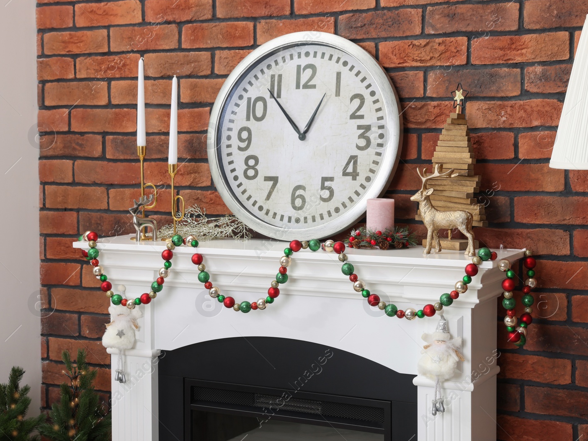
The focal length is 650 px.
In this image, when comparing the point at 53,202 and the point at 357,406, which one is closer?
the point at 357,406

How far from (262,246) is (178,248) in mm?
227

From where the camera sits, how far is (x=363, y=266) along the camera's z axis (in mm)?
1559

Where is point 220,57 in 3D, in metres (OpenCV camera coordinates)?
(-0.22, -0.50, 1.97)

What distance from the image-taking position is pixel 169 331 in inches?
72.9

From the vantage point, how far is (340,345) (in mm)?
1657

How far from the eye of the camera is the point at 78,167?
86.0 inches

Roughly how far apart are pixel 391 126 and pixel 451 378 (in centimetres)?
66

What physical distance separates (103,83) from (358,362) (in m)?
1.23

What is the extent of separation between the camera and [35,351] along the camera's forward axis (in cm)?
229

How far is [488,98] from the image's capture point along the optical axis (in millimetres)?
1691

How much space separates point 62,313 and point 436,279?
1.38m

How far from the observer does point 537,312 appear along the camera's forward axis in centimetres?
168

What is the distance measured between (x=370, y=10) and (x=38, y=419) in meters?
1.57

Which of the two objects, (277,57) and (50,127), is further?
(50,127)

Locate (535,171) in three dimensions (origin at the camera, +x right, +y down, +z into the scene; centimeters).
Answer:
(62, -13, 166)

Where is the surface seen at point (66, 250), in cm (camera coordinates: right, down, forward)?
(-78, 10, 224)

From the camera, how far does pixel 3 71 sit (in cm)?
212

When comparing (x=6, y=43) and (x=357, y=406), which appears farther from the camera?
(x=6, y=43)

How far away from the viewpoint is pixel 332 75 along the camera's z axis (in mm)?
1802

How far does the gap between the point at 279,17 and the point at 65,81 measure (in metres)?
0.80
